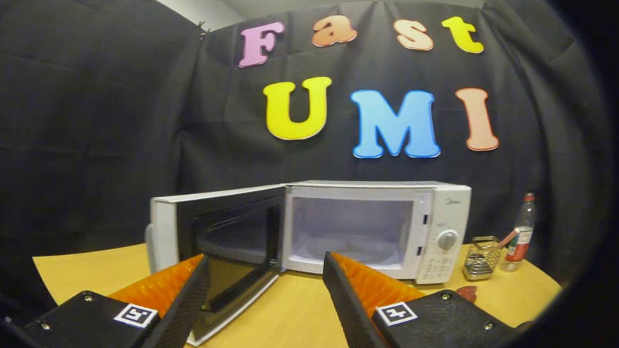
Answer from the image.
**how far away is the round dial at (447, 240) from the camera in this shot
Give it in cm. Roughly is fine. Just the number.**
37

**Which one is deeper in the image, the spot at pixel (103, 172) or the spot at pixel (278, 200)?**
spot at pixel (103, 172)

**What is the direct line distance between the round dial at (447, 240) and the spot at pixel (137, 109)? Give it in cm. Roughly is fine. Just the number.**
123

